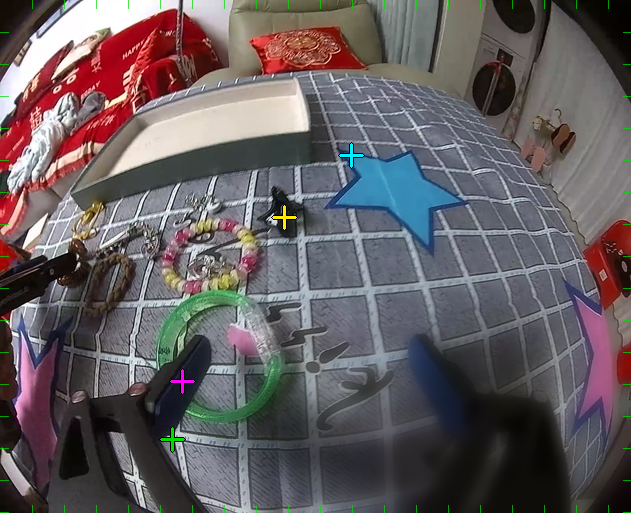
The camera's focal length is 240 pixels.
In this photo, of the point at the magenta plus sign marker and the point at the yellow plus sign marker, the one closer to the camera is the point at the magenta plus sign marker.
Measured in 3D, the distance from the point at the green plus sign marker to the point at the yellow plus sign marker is 15.7 cm.
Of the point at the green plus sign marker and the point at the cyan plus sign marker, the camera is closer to the point at the green plus sign marker.
